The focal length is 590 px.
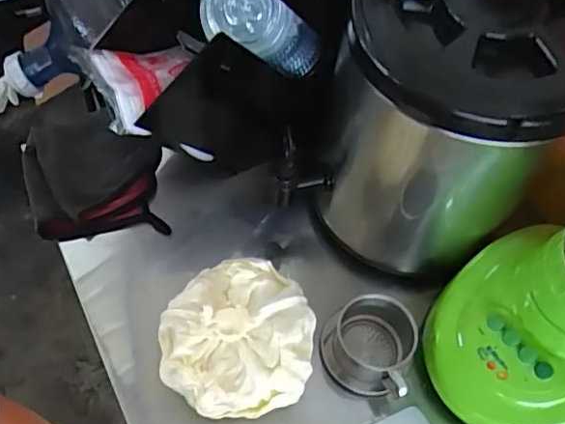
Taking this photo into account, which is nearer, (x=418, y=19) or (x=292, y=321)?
(x=418, y=19)

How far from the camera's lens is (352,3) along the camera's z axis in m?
0.49

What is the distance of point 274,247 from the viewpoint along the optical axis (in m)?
0.74

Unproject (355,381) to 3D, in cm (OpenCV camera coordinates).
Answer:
(7.2, 17.0, 59.7)

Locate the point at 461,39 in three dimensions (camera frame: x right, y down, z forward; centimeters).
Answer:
(13.0, -12.6, 44.1)

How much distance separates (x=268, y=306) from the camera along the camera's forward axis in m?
0.55

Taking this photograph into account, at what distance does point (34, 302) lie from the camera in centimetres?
137.8

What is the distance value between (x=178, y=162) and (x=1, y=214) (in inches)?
38.59

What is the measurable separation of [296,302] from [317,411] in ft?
0.36

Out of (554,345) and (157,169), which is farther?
(157,169)

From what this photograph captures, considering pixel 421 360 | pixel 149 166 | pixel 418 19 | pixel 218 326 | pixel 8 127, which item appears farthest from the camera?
pixel 8 127

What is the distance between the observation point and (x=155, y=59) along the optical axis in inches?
23.09

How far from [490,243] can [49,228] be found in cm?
45.9

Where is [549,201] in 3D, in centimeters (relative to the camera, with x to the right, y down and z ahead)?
(24.8, -1.0, 56.9)

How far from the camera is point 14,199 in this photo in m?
1.50

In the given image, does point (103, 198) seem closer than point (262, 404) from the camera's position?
No

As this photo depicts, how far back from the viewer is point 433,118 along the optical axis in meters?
0.45

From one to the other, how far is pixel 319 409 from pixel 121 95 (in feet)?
1.16

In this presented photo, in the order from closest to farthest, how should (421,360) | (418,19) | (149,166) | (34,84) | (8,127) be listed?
(418,19)
(421,360)
(149,166)
(34,84)
(8,127)

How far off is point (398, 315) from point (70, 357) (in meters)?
1.00

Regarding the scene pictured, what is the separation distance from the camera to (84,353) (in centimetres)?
135.4

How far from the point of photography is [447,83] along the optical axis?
44.9cm

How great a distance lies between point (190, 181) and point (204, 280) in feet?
0.59
